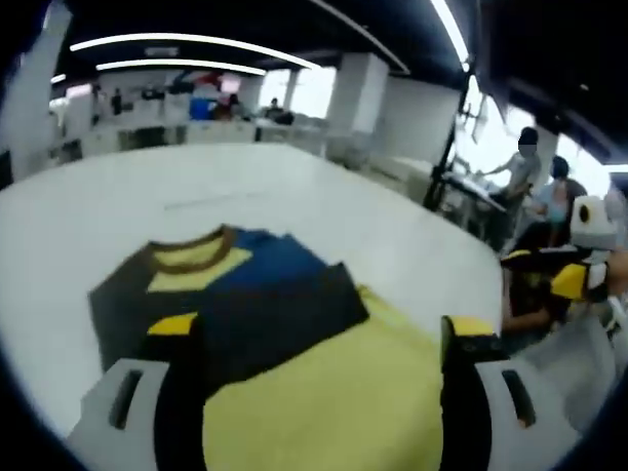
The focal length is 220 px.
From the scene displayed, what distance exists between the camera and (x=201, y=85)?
496.7 centimetres

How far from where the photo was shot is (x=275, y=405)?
5.31 inches

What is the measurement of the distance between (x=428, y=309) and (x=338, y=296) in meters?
0.144

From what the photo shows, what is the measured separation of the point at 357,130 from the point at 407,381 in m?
4.427

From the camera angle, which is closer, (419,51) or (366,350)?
(366,350)

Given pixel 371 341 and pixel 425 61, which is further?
pixel 425 61

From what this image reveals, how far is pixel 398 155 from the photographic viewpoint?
4.565 metres

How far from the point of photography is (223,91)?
12.767ft

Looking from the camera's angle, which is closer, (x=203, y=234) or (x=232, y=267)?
(x=232, y=267)

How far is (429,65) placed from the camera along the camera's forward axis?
9.625ft

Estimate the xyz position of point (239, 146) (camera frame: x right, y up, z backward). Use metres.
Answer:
(-0.350, 0.412, -0.917)

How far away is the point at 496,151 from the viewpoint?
279.3 cm

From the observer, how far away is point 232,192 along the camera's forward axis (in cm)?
47.3

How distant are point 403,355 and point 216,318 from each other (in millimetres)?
202

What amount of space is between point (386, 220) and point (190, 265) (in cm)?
44.9

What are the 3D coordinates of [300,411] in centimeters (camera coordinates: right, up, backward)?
(-1.3, -14.4, -13.4)

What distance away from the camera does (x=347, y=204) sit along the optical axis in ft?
1.824

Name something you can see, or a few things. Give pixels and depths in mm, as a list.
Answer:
- folded garment (244, 293): 230 mm
- yellow template (343, 408): 142 mm
